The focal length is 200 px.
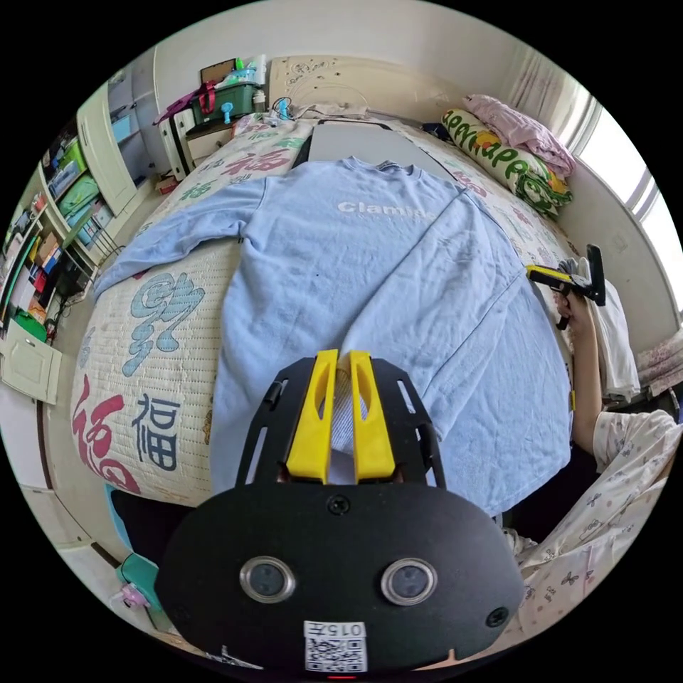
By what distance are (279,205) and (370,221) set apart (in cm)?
21.2

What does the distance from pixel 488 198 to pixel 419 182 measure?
0.501m

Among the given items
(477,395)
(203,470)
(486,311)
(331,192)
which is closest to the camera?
(203,470)

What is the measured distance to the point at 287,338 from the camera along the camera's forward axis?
0.277 m

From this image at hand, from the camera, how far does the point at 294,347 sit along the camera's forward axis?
273 mm

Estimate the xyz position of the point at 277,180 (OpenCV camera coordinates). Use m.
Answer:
(-0.200, -0.511, 0.462)

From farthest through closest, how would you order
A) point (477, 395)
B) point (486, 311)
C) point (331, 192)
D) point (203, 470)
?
point (331, 192) > point (486, 311) > point (477, 395) > point (203, 470)

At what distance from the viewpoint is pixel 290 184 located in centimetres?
42.6

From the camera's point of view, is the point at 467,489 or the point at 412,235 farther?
the point at 412,235

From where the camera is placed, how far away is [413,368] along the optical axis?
0.281 meters

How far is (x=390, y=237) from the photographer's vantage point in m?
0.368

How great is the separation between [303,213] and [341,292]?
0.763ft

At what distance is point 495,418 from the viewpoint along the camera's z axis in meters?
0.266

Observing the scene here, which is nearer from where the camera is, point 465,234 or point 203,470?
point 203,470

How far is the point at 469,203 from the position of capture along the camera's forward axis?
0.467 meters

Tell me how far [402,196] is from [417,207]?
2.25 inches

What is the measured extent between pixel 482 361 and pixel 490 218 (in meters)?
0.544

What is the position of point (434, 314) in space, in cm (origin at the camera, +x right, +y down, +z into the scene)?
(15.6, -5.7, 31.9)

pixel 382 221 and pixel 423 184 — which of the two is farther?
pixel 423 184

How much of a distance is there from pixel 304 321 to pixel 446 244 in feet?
1.192

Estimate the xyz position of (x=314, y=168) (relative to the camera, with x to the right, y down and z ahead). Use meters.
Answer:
(-0.086, -0.543, 0.458)

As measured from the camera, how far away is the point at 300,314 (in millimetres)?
289

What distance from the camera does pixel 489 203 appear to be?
1.975 ft
